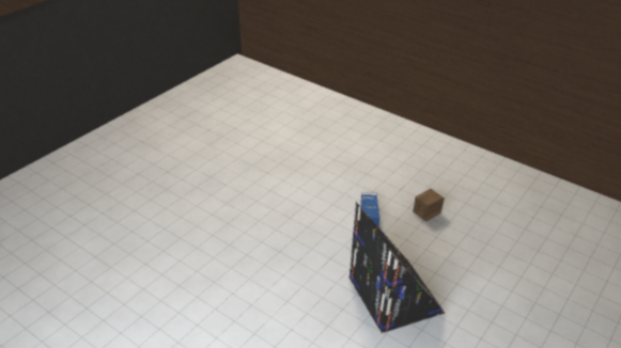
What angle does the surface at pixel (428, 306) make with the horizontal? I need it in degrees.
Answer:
90 degrees.
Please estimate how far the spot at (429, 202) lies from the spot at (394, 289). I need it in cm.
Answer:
20.6 centimeters.
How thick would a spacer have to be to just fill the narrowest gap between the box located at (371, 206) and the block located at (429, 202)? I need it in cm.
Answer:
4.9 centimeters.
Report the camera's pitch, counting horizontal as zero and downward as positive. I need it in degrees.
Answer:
37 degrees.
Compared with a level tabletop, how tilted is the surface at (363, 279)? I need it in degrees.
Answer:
90 degrees.
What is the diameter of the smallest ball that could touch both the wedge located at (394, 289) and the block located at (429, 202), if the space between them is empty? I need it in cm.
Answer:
7.9 centimeters.
